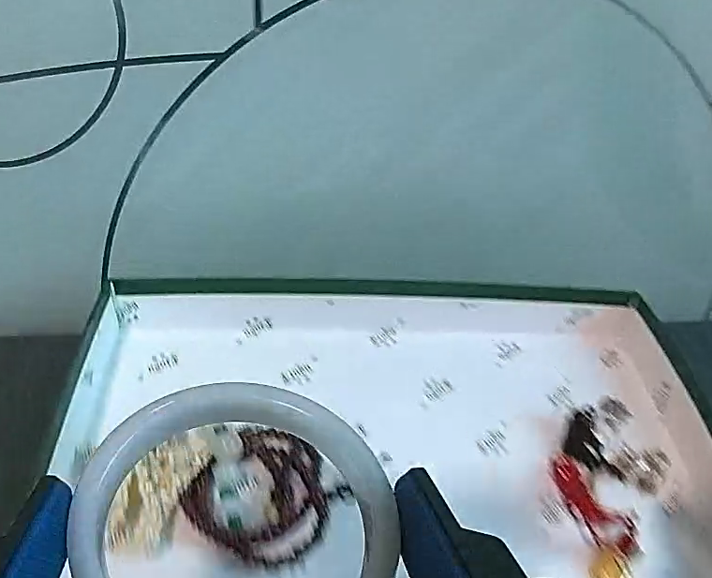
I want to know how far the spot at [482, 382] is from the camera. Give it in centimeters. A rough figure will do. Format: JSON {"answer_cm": 32}
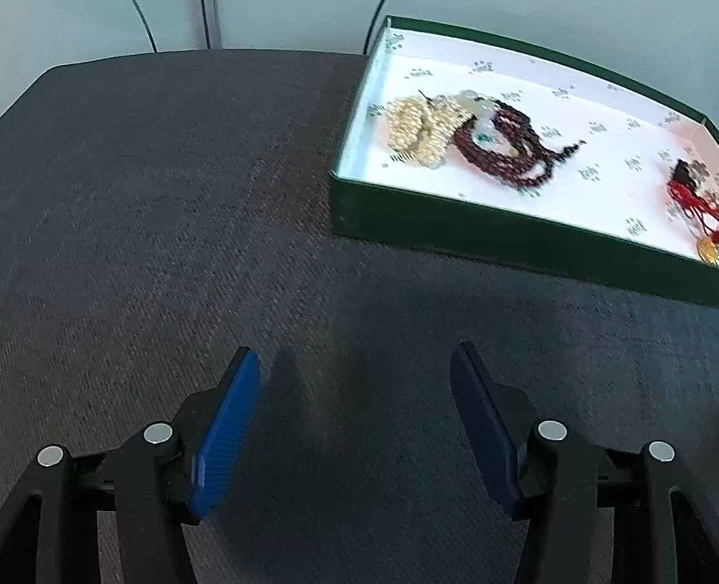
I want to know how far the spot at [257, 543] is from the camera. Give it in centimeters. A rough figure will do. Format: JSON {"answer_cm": 11}
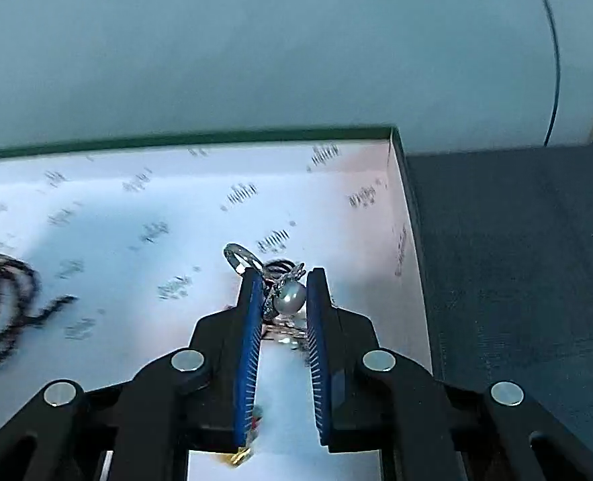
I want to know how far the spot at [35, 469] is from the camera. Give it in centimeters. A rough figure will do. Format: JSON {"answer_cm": 5}
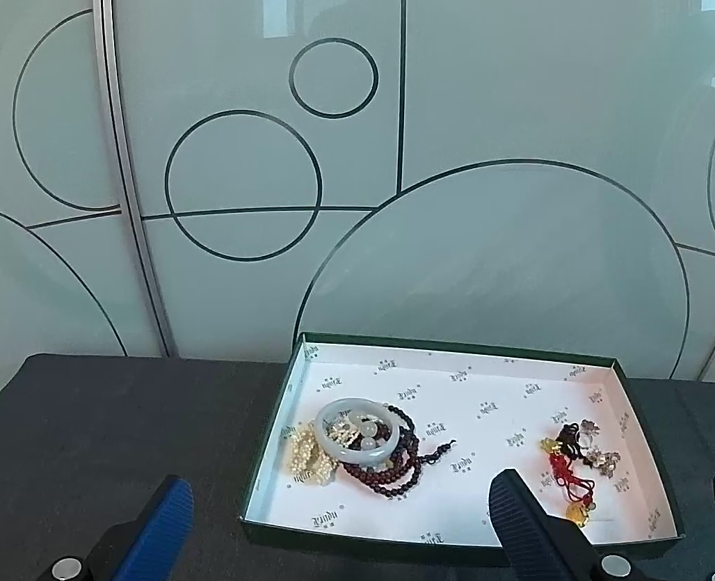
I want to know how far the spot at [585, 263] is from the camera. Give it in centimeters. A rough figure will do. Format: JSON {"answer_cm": 40}
